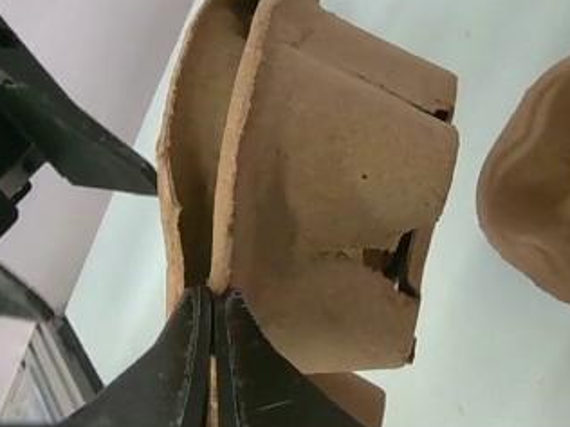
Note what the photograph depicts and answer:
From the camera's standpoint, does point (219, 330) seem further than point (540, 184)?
No

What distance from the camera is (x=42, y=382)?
2.844ft

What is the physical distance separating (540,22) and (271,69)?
0.363m

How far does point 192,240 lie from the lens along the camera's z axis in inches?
5.56

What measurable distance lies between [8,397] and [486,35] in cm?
78.4

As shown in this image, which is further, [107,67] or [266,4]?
[107,67]

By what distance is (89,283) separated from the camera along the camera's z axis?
0.836 metres

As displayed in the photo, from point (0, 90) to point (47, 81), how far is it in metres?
0.026

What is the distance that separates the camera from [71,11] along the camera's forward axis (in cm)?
74.6

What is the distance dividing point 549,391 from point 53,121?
0.988 ft

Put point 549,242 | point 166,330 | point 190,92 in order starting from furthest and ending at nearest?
point 549,242, point 190,92, point 166,330

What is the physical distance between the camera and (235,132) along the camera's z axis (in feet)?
0.421

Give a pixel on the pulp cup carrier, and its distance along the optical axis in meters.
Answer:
(330, 188), 0.147 meters

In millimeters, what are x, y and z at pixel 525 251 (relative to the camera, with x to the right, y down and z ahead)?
(108, 17, 329)

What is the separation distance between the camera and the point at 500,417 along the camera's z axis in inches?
16.31

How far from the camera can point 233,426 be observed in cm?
7.7

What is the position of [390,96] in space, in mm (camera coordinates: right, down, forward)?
(23, -26, 158)

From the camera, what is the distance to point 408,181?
15.6 cm
